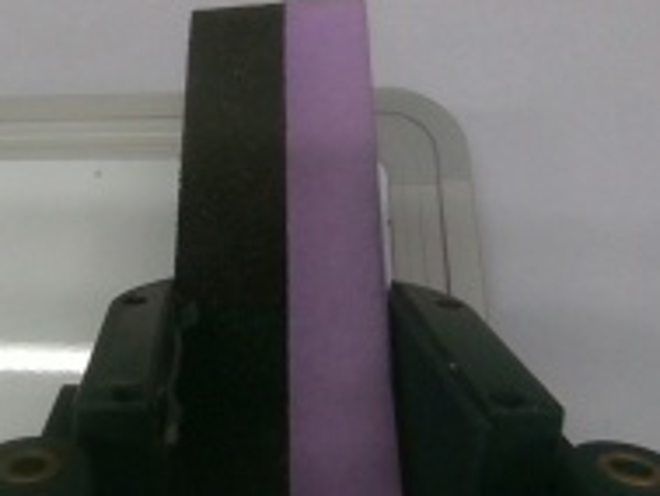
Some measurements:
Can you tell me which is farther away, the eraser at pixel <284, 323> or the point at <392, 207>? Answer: The point at <392, 207>
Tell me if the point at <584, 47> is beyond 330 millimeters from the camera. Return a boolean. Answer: False
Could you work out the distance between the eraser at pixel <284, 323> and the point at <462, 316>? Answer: Around 21 millimeters
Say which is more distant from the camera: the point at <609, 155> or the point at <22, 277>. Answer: The point at <609, 155>
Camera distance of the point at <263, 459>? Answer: Around 85 millimeters
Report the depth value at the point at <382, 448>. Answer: Around 88 millimeters
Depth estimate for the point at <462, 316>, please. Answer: Around 93 millimeters
